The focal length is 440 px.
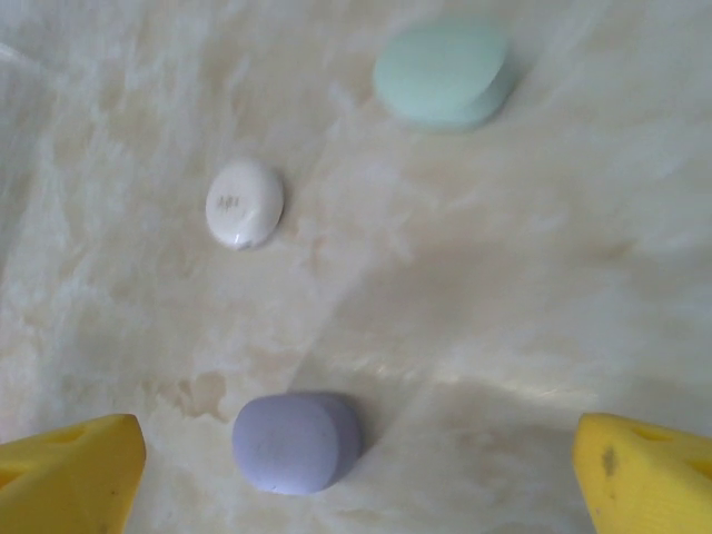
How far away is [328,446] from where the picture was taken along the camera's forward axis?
0.176 metres

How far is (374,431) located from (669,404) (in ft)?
0.365

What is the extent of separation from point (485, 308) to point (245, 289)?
0.444ft

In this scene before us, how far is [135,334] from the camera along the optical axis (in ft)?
0.963

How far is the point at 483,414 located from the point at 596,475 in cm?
8.7

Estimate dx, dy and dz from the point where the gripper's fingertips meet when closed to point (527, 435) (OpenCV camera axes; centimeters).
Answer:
(6.3, 2.6, 6.9)

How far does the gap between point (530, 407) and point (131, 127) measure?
34.2 cm

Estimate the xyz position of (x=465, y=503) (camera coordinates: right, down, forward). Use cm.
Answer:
(4.3, 9.0, 16.9)

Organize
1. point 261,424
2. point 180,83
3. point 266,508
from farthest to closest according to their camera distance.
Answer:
point 180,83
point 266,508
point 261,424

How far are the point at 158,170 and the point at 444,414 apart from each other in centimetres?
25.8

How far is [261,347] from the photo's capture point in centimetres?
23.5

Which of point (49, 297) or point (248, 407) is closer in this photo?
point (248, 407)

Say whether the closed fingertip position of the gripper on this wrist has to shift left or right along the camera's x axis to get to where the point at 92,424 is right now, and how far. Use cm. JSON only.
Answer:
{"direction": "left", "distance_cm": 5.2}

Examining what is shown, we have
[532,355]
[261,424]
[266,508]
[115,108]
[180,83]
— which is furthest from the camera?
[115,108]

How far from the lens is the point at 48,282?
0.367 m

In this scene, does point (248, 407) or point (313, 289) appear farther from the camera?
point (313, 289)

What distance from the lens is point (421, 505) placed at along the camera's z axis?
0.178m

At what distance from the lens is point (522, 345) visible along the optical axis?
0.555 feet

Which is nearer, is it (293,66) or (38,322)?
(293,66)

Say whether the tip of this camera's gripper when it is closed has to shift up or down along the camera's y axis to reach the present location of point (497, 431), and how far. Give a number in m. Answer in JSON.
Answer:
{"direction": "down", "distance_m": 0.026}

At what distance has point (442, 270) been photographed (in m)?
0.191

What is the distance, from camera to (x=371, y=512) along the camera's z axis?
0.188 meters

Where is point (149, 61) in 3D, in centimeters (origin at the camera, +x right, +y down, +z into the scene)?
(-16.4, -16.7, 34.5)

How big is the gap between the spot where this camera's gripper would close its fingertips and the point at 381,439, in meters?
0.106

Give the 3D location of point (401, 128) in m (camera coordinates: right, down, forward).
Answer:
(0.022, -0.070, 0.214)

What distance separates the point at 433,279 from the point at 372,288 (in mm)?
30

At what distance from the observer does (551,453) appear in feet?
0.516
